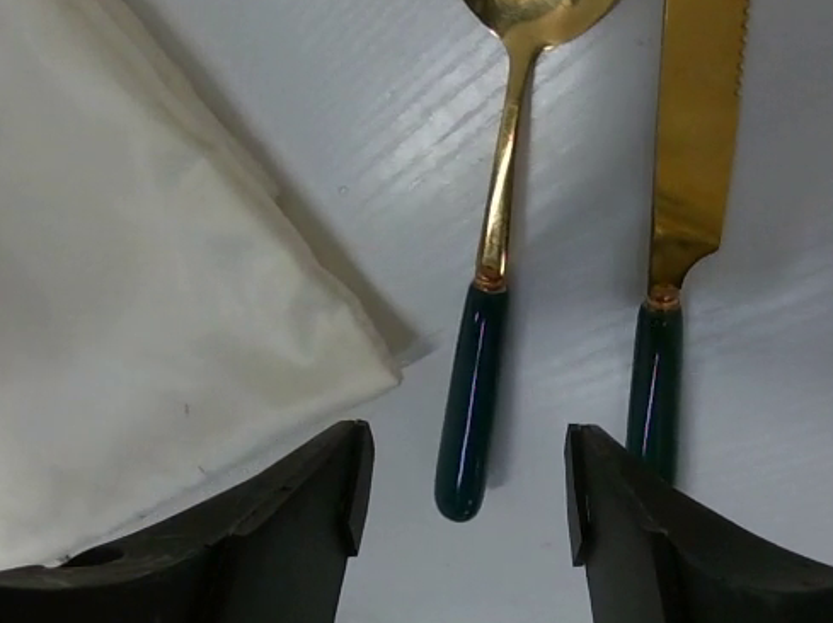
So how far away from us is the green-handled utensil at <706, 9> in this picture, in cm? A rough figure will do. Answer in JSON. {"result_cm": 12}
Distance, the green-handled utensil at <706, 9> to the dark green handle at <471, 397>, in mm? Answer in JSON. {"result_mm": 109}
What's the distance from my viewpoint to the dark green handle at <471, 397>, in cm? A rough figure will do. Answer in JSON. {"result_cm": 19}
